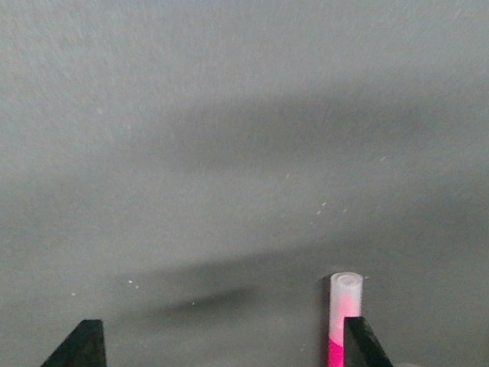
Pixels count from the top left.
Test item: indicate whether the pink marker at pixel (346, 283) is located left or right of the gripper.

right

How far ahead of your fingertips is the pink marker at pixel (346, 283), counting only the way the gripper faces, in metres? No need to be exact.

0.05

